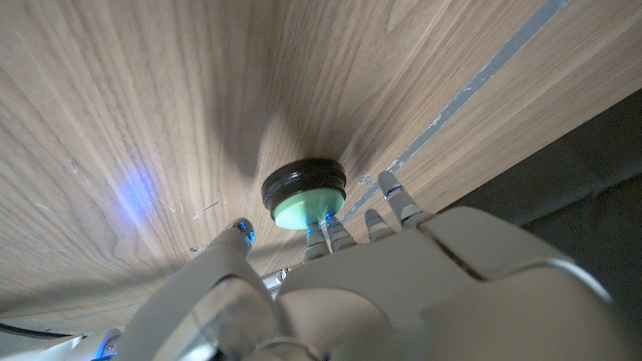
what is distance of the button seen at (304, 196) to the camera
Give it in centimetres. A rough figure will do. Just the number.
18

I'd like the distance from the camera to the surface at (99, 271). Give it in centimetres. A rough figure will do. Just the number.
27

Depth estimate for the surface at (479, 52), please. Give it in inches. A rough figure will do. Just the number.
6

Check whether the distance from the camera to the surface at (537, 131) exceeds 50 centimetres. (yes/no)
No

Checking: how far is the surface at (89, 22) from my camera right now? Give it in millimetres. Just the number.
87

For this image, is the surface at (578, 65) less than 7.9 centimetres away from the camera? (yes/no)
No

